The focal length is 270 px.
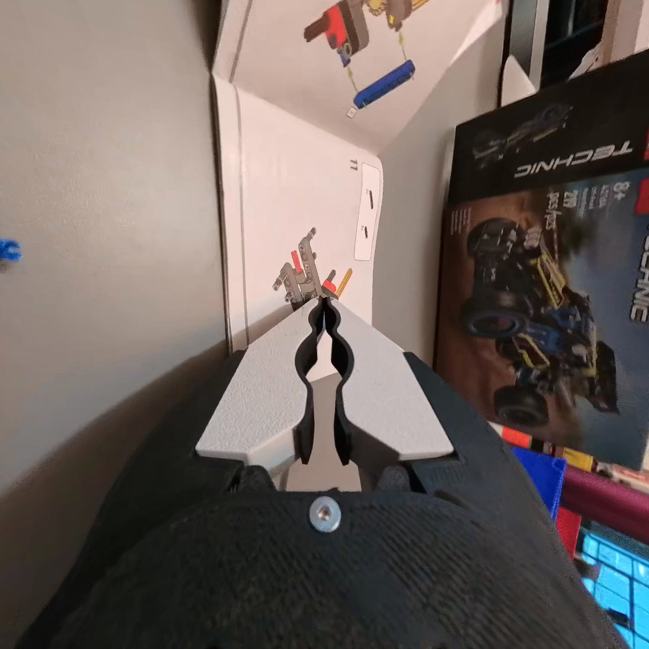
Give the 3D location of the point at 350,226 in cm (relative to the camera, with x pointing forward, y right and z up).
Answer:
(16.3, 1.5, 5.9)

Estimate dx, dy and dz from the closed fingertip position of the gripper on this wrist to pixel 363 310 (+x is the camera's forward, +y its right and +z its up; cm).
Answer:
(3.1, 2.6, -0.5)

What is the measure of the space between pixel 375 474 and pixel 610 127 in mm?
250

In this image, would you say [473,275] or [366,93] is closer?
[366,93]

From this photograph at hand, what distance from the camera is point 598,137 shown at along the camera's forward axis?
0.17 m

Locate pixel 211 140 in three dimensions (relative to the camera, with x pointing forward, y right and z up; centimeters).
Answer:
(10.6, -4.4, 7.2)

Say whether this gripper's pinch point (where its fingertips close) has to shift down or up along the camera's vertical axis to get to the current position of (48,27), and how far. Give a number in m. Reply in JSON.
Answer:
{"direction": "up", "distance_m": 0.066}

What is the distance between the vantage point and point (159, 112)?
0.307 feet

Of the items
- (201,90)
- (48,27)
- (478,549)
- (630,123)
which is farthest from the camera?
(630,123)

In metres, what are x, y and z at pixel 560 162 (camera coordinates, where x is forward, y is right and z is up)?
(0.186, 0.162, 0.111)

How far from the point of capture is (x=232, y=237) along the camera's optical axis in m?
0.12

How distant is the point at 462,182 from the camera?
232 mm

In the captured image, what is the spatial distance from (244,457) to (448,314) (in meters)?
0.23

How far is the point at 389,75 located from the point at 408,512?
0.18 metres

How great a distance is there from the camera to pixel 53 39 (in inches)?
2.95

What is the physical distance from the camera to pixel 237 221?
11.6cm

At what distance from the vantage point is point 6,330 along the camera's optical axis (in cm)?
7.6

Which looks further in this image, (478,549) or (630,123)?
(630,123)

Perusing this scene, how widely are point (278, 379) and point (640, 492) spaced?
0.52m

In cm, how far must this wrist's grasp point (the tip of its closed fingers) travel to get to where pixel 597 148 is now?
20.0

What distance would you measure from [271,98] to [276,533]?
154 mm

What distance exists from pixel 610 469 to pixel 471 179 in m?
1.21

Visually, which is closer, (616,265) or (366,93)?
(366,93)

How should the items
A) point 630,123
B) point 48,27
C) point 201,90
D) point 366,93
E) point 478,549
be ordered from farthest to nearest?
1. point 630,123
2. point 366,93
3. point 201,90
4. point 48,27
5. point 478,549

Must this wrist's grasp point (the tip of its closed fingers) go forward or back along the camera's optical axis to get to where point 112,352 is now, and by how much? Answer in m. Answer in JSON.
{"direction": "back", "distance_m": 0.059}

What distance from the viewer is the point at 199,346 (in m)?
0.11

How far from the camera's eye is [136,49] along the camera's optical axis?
3.44 inches
